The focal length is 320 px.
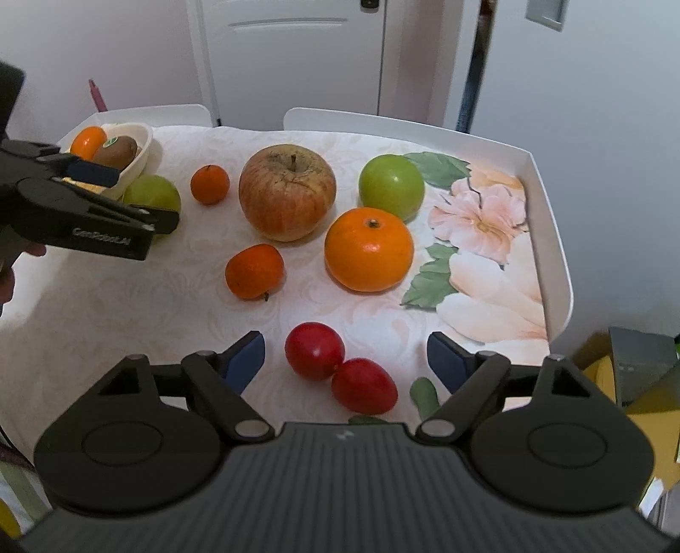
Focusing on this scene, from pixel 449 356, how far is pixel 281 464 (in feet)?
0.28

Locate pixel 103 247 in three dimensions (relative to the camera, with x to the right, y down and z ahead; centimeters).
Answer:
(-12.5, -0.9, 13.0)

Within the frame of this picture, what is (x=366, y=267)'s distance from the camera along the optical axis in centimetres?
18.8

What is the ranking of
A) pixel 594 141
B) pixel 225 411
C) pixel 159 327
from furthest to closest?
1. pixel 594 141
2. pixel 159 327
3. pixel 225 411

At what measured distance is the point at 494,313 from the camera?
0.20 m

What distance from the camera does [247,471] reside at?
0.04m

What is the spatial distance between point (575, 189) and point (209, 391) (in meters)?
0.49

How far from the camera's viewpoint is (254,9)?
0.88 metres

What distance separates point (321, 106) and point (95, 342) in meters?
1.22

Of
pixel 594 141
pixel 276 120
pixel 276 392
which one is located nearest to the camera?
pixel 276 392

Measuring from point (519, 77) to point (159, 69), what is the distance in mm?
1247

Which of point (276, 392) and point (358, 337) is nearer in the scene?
point (276, 392)

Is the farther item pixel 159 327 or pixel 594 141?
pixel 594 141

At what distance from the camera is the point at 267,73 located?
110.1 centimetres

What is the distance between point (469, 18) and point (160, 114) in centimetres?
41.0

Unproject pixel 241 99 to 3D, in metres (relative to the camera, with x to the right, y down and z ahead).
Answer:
(-0.452, -0.731, 1.220)

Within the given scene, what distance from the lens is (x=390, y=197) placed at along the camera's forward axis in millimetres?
226

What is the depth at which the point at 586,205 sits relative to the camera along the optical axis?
1.212ft

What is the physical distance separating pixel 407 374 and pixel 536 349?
3.49 inches

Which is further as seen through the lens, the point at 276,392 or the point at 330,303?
the point at 330,303

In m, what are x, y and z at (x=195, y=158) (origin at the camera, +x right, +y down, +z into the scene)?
(-0.165, -0.118, 0.313)

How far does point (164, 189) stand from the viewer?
221 millimetres

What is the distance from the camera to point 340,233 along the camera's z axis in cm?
19.5
